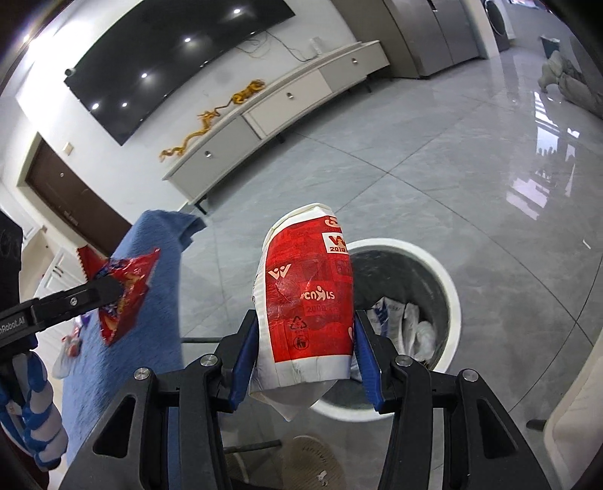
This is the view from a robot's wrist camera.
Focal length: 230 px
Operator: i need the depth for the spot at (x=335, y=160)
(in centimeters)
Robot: The camera is 101.2 cm from the spot at (x=335, y=160).
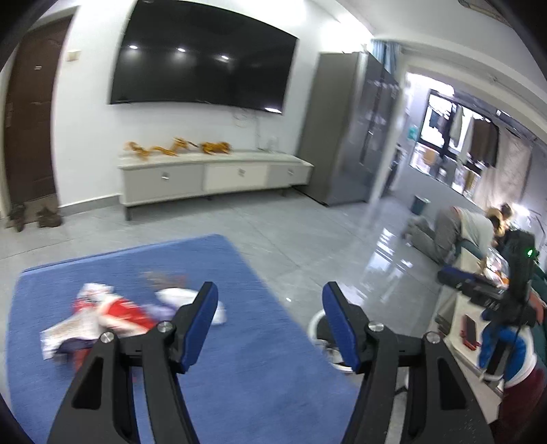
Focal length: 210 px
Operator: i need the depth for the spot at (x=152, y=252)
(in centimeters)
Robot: The camera is 43.0 cm from the spot at (x=152, y=252).
